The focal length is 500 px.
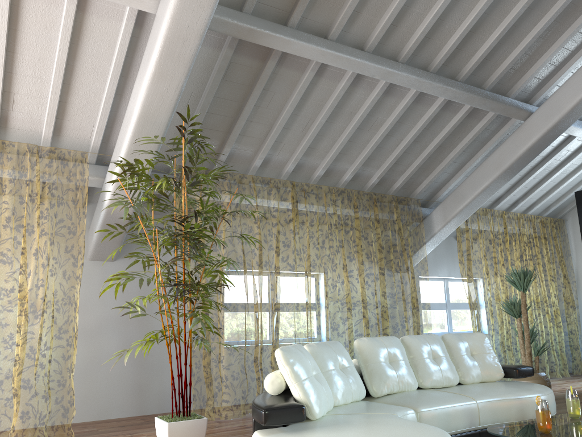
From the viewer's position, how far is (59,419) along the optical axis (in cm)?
990

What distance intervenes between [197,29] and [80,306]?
10.7ft

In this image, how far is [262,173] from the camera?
5.92 metres

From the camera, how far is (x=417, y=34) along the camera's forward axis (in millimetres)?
4791

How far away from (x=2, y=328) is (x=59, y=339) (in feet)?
3.83

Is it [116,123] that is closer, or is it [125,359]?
[125,359]

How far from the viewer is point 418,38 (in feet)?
15.8

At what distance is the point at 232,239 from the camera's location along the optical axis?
33.1ft

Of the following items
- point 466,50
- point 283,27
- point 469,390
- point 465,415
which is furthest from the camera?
point 466,50

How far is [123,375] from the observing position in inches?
213

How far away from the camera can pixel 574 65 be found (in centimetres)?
570

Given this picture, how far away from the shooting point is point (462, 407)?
342 centimetres

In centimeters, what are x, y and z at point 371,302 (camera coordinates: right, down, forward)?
(177, 185, 1111)

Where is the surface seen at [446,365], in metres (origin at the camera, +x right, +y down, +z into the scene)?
(1.24, 1.17, 4.03)

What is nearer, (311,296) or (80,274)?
(80,274)

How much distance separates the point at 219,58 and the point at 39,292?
744cm

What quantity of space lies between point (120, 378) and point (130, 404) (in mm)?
300

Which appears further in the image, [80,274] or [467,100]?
[80,274]

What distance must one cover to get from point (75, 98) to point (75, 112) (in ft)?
0.53

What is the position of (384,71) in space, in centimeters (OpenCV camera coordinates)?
(89, -139, 477)

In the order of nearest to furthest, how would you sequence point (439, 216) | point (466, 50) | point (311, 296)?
point (466, 50)
point (439, 216)
point (311, 296)

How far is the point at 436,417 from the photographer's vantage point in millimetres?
3267

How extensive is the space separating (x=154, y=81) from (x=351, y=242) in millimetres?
6682
